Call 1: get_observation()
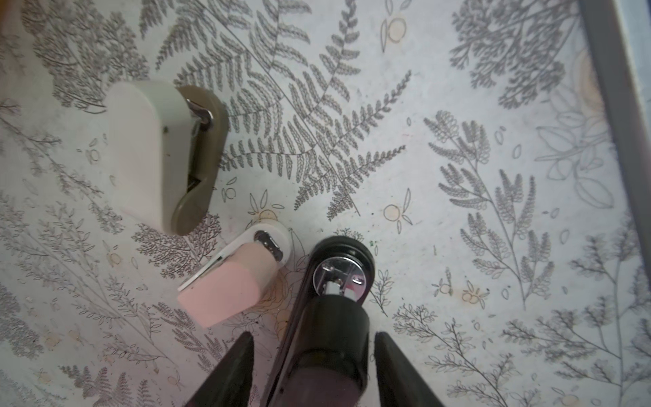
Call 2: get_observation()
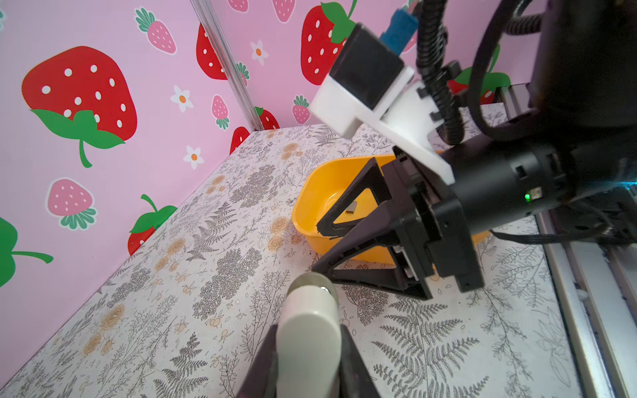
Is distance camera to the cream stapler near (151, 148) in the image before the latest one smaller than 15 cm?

yep

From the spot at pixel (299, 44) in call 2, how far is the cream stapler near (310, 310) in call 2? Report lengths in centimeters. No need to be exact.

71

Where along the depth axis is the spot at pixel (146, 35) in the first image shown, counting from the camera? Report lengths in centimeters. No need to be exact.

11

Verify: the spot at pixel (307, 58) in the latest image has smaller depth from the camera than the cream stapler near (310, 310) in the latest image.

nope

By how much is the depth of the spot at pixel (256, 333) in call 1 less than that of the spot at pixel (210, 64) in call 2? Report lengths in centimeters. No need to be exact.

53

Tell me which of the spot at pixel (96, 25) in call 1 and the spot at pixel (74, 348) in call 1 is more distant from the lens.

spot at pixel (74, 348) in call 1

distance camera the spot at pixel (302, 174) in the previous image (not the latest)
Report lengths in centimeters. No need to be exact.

12

